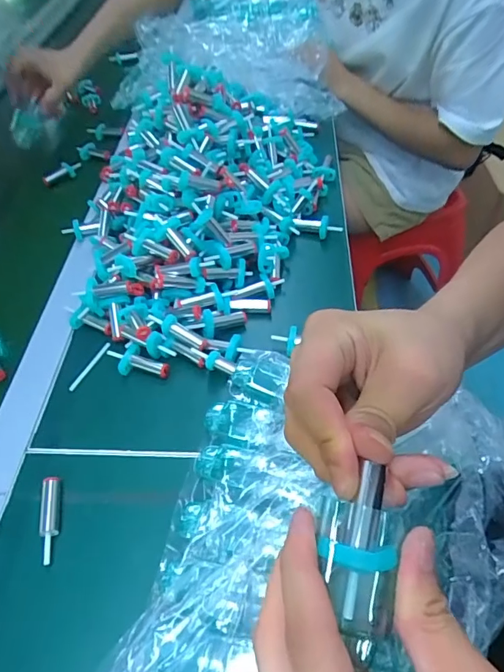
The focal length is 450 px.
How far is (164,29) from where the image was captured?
65.7cm

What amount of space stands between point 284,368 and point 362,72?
0.597 m

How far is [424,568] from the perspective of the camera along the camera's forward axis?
0.550ft

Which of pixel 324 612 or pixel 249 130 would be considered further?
pixel 249 130

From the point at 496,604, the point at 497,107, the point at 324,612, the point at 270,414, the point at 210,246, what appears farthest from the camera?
the point at 497,107

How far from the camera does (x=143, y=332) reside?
42.0cm

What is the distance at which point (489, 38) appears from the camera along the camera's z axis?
58.6cm

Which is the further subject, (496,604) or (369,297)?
(369,297)

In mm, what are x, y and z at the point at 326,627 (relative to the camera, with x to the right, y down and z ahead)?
(25, 97, 149)

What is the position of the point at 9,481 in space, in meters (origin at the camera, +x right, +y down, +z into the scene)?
(-0.202, 0.122, 0.375)

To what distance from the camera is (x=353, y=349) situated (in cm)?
20.9

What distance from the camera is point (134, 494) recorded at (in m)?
0.367

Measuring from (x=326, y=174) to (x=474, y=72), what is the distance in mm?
254

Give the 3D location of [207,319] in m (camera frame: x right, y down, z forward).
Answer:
(-0.045, -0.016, 0.448)

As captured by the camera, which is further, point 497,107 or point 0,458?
point 497,107

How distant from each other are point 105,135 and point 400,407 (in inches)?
28.75

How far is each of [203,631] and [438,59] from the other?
29.40 inches

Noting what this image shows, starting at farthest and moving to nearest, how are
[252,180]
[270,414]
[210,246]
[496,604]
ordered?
[252,180], [210,246], [270,414], [496,604]

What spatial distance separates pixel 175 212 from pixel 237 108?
18.3 centimetres

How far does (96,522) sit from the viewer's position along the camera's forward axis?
0.356 meters

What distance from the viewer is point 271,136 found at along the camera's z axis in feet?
1.961

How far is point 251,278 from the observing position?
1.611 feet

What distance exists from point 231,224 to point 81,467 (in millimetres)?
292
